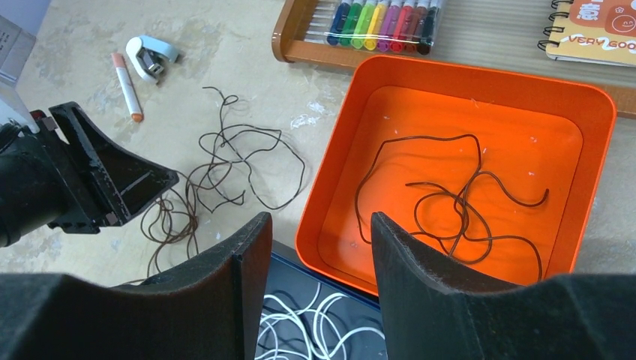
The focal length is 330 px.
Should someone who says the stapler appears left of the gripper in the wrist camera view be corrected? No.
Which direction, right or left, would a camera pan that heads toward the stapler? Left.
